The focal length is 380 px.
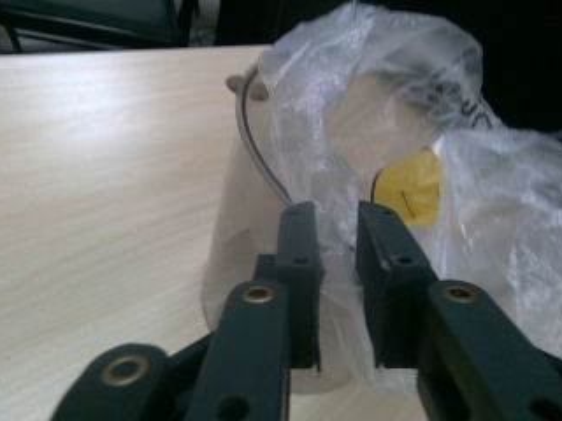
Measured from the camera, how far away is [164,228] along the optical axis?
29.9 cm

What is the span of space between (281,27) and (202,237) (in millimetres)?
1398

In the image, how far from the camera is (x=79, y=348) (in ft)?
0.746

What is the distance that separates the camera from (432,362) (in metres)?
0.069

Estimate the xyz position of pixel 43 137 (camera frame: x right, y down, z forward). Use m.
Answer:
(-0.194, -0.060, 0.319)

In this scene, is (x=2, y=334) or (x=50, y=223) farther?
(x=50, y=223)

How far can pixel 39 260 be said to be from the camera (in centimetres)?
25.3

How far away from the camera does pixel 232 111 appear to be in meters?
0.428

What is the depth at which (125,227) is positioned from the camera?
289mm

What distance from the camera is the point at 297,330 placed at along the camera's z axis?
0.076 m

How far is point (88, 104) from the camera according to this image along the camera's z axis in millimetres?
362

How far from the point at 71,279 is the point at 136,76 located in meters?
0.249

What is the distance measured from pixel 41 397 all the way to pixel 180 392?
0.635ft

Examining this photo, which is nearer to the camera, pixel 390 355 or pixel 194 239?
pixel 390 355

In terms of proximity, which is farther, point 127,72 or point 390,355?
point 127,72

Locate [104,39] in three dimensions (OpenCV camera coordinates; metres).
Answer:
(-0.418, -0.407, 0.921)

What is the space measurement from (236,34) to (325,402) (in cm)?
152.6

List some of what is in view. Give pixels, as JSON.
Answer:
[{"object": "clear plastic bag", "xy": [487, 202]}]
